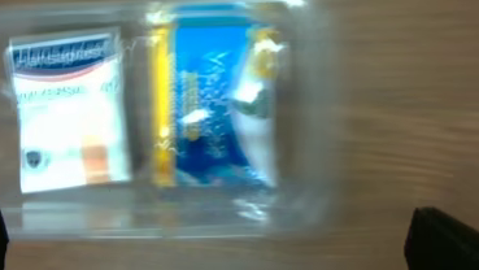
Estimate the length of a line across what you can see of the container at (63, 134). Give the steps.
True size ≈ 18.5 cm
Edge pixels: (59, 4), (67, 237)
Size in pixels = √((67 - 59)² + (237 - 4)²) = 233 px
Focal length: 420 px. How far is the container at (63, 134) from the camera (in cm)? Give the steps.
Distance = focal length · true size / size in pixels = 420 · 18.5 / 233 = 33.3 cm
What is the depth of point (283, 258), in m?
0.321
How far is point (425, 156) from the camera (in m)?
0.316
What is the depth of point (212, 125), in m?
0.281
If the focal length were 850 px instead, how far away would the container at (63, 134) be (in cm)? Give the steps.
Distance = focal length · true size / size in pixels = 850 · 18.5 / 233 = 67.5 cm
